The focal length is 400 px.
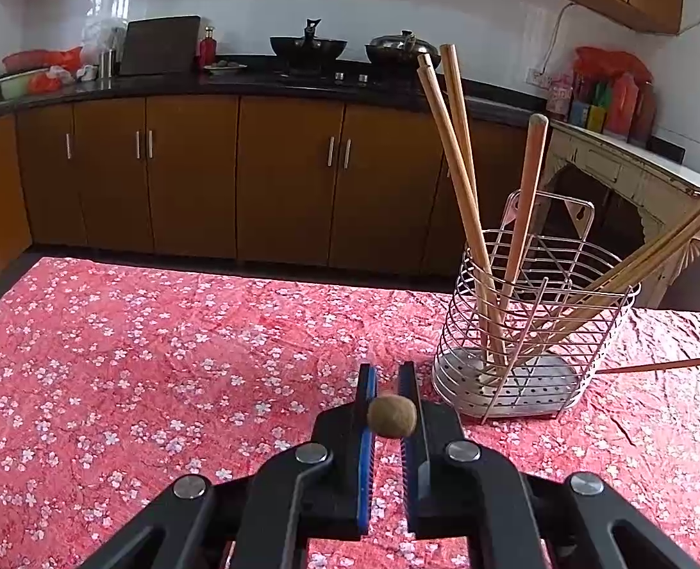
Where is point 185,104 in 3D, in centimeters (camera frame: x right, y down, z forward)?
(-61.5, -64.8, 125.2)

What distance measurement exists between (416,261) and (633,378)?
1295 mm

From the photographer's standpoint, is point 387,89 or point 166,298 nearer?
point 166,298

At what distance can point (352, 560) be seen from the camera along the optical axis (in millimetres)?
192

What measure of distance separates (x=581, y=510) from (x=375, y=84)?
1.588 m

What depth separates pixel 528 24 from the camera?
1545 mm

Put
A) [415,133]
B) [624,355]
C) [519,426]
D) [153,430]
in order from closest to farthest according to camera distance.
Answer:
[153,430] < [519,426] < [624,355] < [415,133]

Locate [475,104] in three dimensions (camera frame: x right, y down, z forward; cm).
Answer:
(50.9, -74.7, 146.0)

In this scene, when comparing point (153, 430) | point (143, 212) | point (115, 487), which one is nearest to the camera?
point (115, 487)

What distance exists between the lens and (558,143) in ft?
4.046

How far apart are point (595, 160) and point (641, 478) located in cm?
106.0

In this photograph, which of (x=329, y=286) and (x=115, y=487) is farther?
(x=329, y=286)

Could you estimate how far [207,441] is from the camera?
0.255 meters

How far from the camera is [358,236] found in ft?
5.111

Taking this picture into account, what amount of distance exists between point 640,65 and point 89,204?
2.791 meters

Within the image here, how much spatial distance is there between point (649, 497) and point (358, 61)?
1934mm

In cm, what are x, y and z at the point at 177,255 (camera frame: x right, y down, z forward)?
(-76.2, -12.4, 162.2)

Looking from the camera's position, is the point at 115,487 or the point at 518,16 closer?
the point at 115,487

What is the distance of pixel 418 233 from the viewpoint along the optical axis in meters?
1.553

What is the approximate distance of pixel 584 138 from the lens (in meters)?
1.037

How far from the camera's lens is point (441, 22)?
1.572 metres

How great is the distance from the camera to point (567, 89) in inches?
63.36

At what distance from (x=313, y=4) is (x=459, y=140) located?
184.1 centimetres
